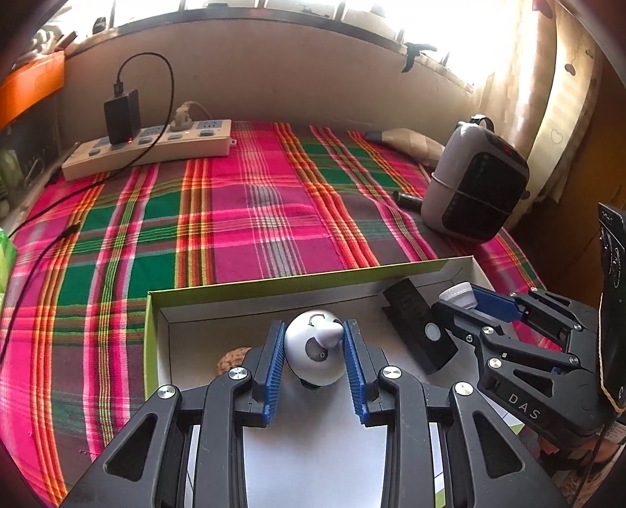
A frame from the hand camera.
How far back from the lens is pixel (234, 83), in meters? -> Roughly 0.307 m from the viewpoint.
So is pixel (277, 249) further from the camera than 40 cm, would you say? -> Nope.
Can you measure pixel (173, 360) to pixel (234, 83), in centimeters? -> Looks like 41.6 cm.
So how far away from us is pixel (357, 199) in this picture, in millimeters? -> Its depth is about 250 mm.
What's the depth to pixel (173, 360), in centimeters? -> Approximately 11.3 cm.
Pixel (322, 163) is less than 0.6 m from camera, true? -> Yep.
